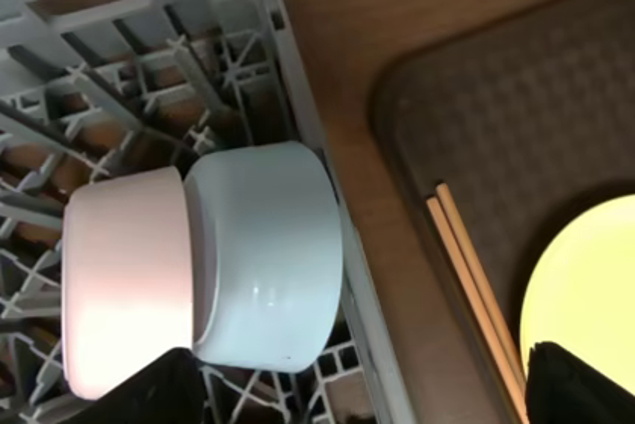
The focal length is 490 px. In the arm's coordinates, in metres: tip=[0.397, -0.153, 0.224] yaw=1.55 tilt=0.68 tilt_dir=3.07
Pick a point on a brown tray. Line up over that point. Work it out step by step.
Brown tray: pixel (631, 91)
Going straight down, the gripper lands at: (338, 327)
Gap right in the image ≈ 0.210 m
Gap up in the image ≈ 0.164 m
Image right, in the arm's axes = (cos(yaw), sin(yaw)) = (cos(1.55), sin(1.55)) = (0.021, 1.000)
Image up, in the arm's axes = (-sin(yaw), cos(yaw)) = (-1.000, 0.021)
Move = gap right · image right + gap up · image up = 0.210 · (0.021, 1.000) + 0.164 · (-1.000, 0.021) = (-0.160, 0.213) m
Goal = tip + move = (0.397, -0.153) + (-0.160, 0.213) = (0.237, 0.060) m
Length of the move = √((-0.160)² + 0.213²) = 0.266 m
Already lined up (within 0.02 m)? 0.266 ≥ 0.02, so no
